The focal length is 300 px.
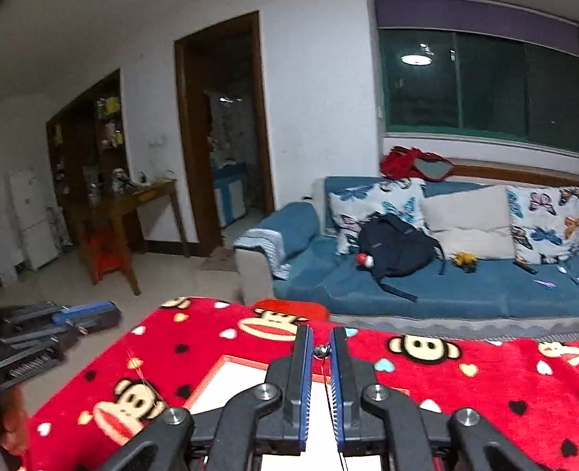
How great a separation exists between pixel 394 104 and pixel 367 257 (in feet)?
5.22

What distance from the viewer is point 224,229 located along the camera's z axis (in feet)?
10.90

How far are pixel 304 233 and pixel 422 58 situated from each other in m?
1.83

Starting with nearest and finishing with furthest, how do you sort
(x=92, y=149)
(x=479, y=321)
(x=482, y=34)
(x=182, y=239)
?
1. (x=479, y=321)
2. (x=482, y=34)
3. (x=182, y=239)
4. (x=92, y=149)

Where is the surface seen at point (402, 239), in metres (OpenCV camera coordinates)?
(0.558, 0.013, 1.380)

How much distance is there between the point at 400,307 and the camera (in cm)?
113.0

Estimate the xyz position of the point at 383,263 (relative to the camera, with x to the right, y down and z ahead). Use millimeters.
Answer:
(438, 126, 1319)

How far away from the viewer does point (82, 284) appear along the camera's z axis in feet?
8.08

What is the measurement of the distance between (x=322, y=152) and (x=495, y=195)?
1.17 metres

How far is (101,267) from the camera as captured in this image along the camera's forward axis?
2522 mm

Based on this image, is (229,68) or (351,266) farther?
(229,68)

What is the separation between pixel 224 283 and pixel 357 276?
1.20 m

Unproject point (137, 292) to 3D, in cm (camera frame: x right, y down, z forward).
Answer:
(-125.4, 44.2, 215.5)

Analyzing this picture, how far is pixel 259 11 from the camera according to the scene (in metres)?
1.72

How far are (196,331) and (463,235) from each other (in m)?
1.45

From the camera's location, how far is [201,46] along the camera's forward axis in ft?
7.05

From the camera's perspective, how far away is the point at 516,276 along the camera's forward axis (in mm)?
1118

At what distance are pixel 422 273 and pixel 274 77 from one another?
1.62 meters

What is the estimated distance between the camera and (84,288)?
2374 mm

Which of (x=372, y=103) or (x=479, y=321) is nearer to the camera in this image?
(x=479, y=321)

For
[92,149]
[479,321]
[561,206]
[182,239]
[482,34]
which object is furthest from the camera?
[92,149]

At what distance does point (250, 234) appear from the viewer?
145.7cm

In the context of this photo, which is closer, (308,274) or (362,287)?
(362,287)
